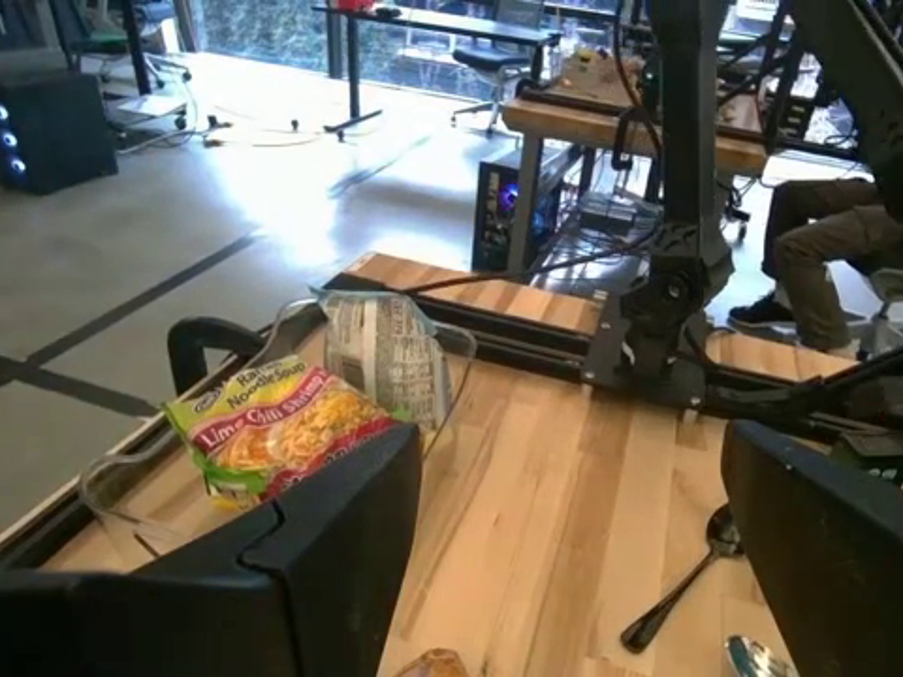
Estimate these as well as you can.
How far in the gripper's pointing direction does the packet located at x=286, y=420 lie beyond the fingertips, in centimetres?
Something like 27.5 centimetres.

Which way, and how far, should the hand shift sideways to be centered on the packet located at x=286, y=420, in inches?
Probably 6.9 inches to the left.

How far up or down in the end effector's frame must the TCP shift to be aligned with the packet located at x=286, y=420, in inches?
Move 5.3 inches down.

